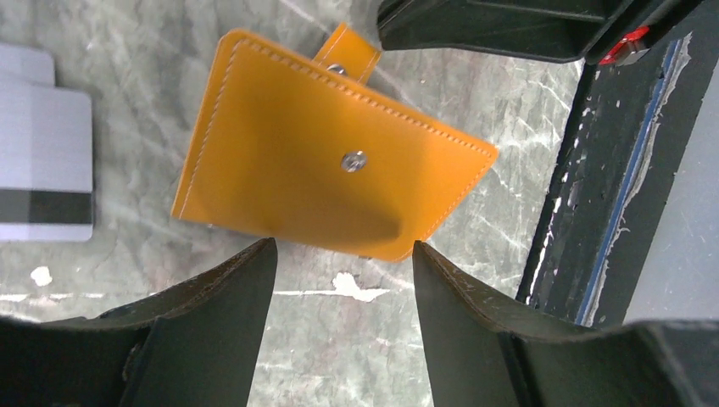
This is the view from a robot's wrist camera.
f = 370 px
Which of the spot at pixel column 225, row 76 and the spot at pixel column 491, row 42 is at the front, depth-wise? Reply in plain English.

The spot at pixel column 225, row 76, it seems.

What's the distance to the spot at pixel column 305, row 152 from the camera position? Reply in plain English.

12.4 centimetres or so.

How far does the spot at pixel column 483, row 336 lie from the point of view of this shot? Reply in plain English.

The camera is 6.6 centimetres from the spot at pixel column 483, row 336.

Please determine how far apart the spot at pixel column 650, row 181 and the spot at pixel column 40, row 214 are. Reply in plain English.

roughly 35.6 centimetres

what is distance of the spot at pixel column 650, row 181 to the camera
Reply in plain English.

Approximately 26.6 centimetres.

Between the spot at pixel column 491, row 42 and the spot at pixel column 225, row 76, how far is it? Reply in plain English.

Just about 10.3 centimetres.

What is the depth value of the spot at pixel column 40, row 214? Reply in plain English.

Roughly 12.8 centimetres from the viewpoint.

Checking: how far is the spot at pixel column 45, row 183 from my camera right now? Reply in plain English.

About 12.7 centimetres.

